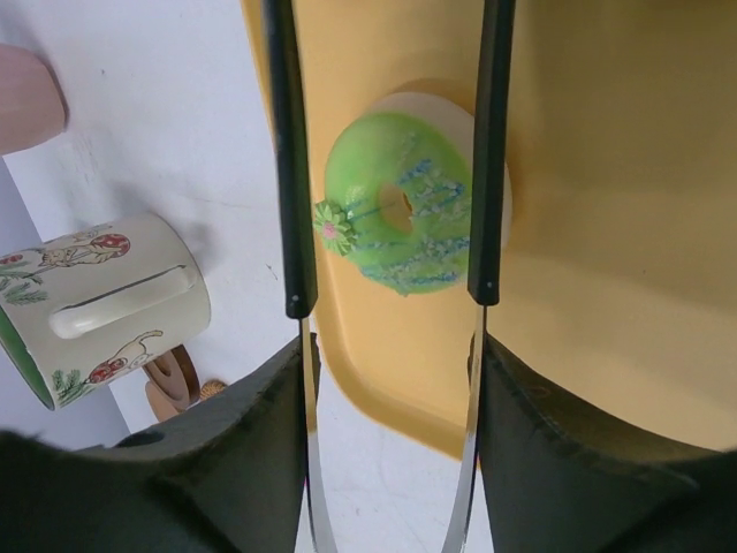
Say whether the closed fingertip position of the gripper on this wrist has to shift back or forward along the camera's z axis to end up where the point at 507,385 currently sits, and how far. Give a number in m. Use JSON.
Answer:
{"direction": "back", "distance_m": 0.052}

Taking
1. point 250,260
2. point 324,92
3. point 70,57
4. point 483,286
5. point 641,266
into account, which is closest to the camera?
point 483,286

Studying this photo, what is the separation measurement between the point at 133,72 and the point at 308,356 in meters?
0.261

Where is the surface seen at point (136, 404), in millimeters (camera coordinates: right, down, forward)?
(-299, 166, 657)

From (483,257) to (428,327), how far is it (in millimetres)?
105

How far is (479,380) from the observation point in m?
0.126

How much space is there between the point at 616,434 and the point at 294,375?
0.065m

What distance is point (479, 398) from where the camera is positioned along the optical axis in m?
0.126

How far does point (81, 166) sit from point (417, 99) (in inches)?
14.79

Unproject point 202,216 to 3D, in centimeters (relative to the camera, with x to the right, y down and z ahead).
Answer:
(-10.4, -3.8, 31.9)

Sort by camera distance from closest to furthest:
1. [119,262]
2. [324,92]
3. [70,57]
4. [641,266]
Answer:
1. [641,266]
2. [324,92]
3. [119,262]
4. [70,57]

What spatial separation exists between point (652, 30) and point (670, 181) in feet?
0.125

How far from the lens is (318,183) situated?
219 millimetres

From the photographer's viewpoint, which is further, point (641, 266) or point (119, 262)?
point (119, 262)

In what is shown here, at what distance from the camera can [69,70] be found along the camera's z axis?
1.199 feet

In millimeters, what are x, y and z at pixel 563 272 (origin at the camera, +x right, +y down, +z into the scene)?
(65, -1, 160)

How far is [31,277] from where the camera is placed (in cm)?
30.1

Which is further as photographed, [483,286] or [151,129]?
[151,129]

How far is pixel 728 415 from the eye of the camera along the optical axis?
14.1 cm

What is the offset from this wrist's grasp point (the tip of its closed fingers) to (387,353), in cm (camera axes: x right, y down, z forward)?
(0.1, 1.8, 9.4)

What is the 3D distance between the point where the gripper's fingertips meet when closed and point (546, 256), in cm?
5.9

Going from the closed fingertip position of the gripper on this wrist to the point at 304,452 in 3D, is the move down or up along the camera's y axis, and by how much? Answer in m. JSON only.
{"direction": "down", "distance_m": 0.023}

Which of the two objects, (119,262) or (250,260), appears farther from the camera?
(119,262)

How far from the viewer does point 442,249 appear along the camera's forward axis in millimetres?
153

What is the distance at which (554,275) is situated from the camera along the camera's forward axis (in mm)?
163

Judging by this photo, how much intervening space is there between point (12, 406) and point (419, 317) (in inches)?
27.72

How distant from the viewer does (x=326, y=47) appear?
0.630ft
